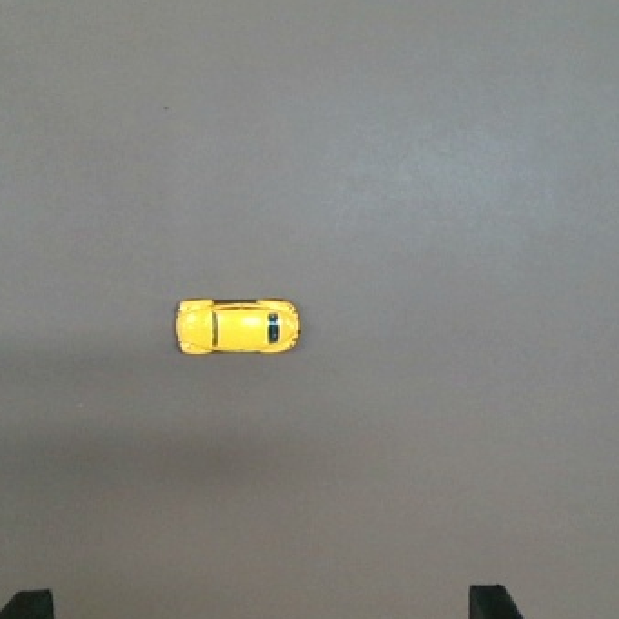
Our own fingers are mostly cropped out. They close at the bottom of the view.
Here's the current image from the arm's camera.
Q1. you're the gripper. is the yellow beetle car less than 0.73 m from your fingertips? Write 1 for yes and 0 for no.
A1. 1

